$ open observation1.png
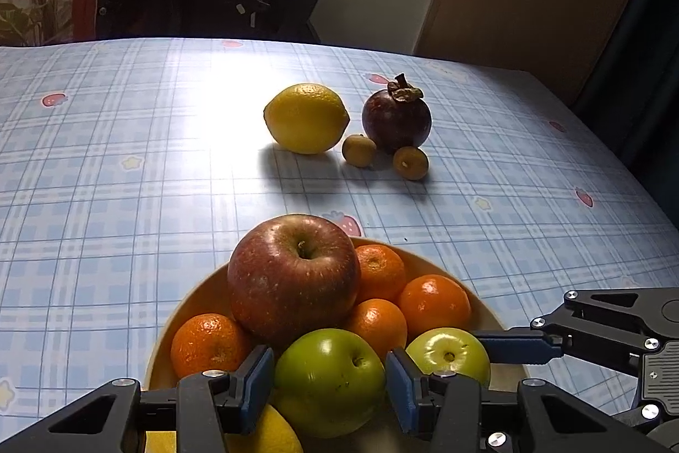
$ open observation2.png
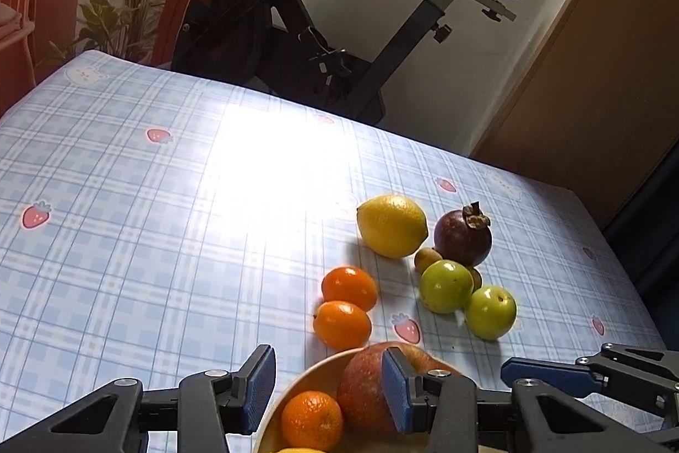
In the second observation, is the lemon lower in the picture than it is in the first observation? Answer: yes
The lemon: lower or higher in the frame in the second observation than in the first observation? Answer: lower
